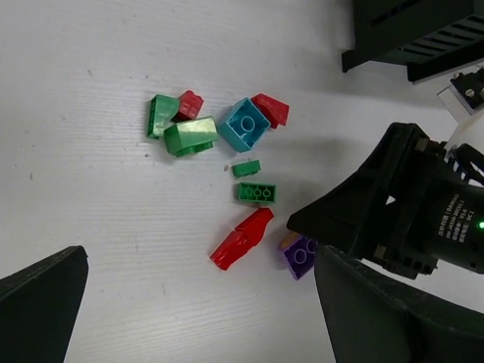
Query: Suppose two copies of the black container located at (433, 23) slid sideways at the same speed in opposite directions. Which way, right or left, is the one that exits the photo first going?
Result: right
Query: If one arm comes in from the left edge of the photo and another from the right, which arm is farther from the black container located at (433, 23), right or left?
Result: left
